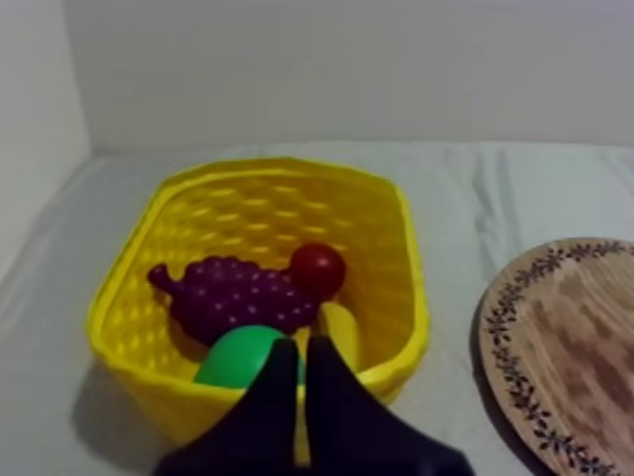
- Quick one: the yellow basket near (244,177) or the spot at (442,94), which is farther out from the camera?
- Looks like the spot at (442,94).
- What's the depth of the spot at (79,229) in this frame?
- It's about 53.0 centimeters away.
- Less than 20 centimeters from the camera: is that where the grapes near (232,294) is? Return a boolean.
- False
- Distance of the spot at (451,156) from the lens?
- Around 62.2 centimeters.
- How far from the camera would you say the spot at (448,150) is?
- Depth: 63.6 centimeters.
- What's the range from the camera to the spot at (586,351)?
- I'd estimate 33.6 centimeters.
